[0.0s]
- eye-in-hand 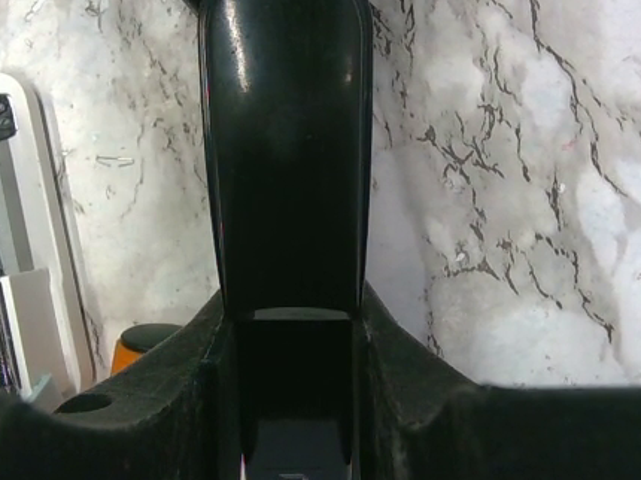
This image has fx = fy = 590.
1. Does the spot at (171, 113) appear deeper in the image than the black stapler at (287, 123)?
yes
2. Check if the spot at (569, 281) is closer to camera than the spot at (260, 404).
no
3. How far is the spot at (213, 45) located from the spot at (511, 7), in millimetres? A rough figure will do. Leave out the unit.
114
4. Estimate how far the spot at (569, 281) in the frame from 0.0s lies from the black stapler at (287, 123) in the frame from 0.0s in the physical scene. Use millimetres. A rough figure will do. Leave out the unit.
114
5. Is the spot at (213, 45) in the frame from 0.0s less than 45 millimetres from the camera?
no
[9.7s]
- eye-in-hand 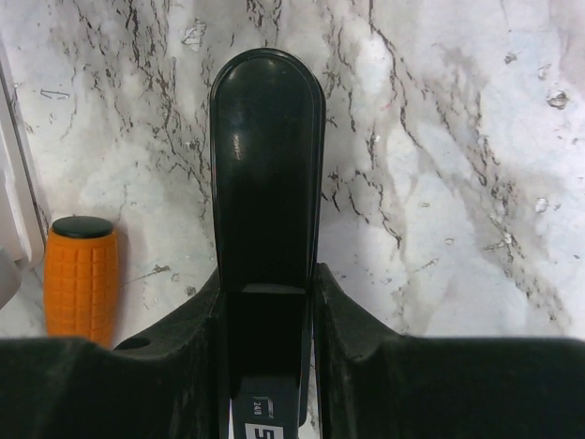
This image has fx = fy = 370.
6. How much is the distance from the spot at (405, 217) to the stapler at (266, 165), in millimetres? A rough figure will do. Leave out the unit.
85
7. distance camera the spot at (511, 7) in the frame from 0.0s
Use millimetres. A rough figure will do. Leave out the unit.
166
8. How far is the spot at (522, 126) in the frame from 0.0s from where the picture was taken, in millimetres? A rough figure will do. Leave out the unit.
168
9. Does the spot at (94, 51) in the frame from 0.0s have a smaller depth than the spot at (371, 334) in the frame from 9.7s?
no
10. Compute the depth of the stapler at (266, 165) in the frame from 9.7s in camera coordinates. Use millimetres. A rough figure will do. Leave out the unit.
89
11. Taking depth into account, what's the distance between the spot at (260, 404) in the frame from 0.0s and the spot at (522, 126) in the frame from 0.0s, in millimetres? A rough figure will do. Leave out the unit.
109
